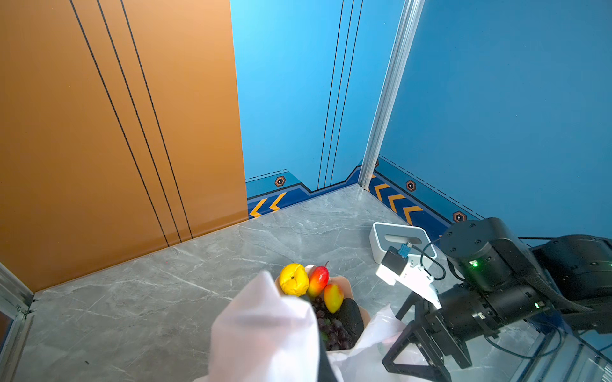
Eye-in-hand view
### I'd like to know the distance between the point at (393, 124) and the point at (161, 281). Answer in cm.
They're about 96.3 centimeters apart.

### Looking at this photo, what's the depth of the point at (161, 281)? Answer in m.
It's roughly 0.602 meters from the lens.

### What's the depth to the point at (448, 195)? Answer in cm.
The point at (448, 195) sits about 75.6 centimeters away.

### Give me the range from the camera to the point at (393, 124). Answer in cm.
Roughly 88.5 centimeters from the viewpoint.

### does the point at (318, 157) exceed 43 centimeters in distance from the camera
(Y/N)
Y

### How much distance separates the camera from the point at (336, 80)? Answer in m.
I'd estimate 0.728 meters.

